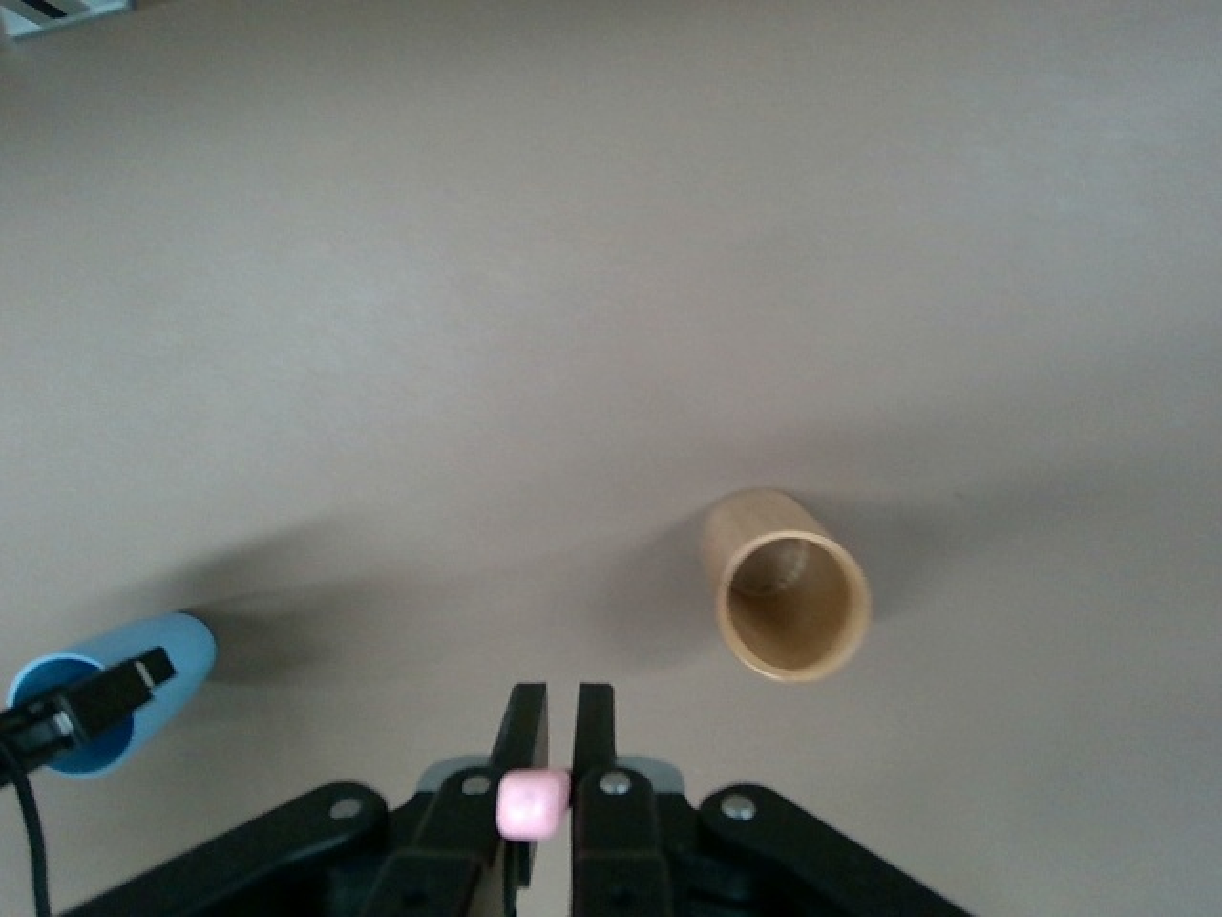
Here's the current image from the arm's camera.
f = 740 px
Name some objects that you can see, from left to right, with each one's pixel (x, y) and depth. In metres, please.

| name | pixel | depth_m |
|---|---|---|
| blue cup | [188, 642] | 0.503 |
| wooden cup | [793, 604] | 0.470 |

